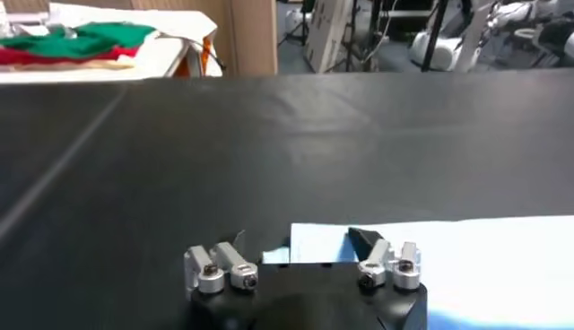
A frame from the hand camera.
1. does pixel (236, 130) sit closer to the lens than pixel (151, 210) does
No
2. does pixel (508, 211) sit closer to the lens than pixel (517, 38) does
Yes
3. does pixel (409, 186) sit closer to the lens than pixel (117, 47) does
Yes
4. Camera-to-pixel (72, 225) range? A rough figure will do.
26cm
